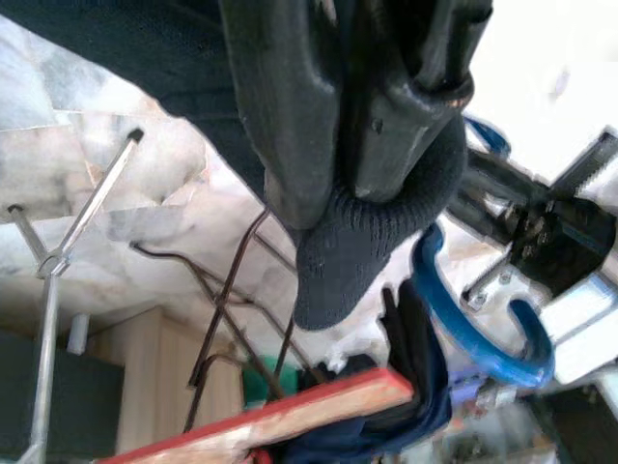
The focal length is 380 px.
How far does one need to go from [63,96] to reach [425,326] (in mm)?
955

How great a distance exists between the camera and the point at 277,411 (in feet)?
2.173

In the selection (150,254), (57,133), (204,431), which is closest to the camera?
(204,431)

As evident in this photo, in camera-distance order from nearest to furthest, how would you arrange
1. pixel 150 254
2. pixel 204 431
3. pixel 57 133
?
pixel 204 431 → pixel 57 133 → pixel 150 254

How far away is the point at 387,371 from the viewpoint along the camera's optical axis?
63.5 cm

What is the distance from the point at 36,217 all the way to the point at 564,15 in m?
1.491

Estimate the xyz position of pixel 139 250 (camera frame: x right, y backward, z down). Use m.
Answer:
(-0.535, -1.209, 0.045)

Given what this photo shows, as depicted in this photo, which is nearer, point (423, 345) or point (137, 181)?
point (423, 345)

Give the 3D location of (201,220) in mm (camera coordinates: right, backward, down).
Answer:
(-345, -1233, -51)

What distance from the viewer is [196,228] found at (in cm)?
125.9

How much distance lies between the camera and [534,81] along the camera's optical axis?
1041 mm

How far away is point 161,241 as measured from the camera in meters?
1.276

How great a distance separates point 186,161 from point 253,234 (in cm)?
27.2

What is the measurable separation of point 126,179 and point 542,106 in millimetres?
1203

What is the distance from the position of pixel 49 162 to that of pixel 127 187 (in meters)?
0.190

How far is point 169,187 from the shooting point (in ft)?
3.602

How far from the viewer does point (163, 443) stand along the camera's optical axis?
0.710 m

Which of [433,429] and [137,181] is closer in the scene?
[433,429]

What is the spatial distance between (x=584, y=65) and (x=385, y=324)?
0.882 m

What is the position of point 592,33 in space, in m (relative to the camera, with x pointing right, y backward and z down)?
(0.712, -0.957, -0.510)

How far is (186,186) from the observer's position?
1.106 metres

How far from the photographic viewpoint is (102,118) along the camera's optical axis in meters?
0.899
